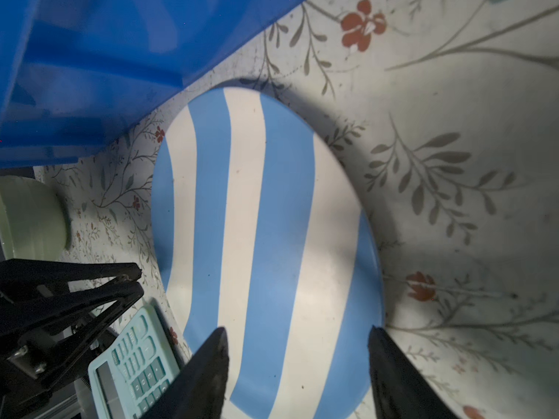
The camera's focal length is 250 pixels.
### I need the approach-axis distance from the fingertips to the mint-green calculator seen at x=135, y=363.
approx. 103 millimeters

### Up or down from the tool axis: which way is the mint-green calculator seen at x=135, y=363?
down

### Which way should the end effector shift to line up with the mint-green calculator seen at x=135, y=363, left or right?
left

